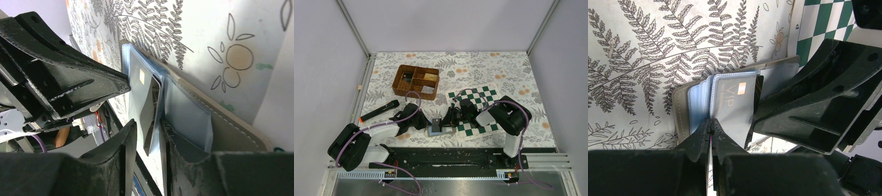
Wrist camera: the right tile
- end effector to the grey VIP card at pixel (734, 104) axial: 0.016 m
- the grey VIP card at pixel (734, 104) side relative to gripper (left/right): right
